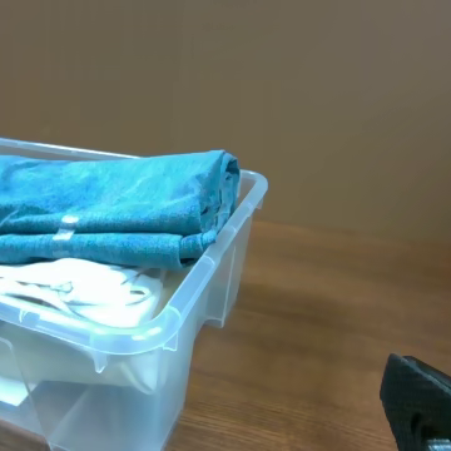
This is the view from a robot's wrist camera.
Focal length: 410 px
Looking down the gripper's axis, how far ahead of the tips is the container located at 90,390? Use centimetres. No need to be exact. 10
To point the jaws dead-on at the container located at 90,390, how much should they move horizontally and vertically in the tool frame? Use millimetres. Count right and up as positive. -61, -112
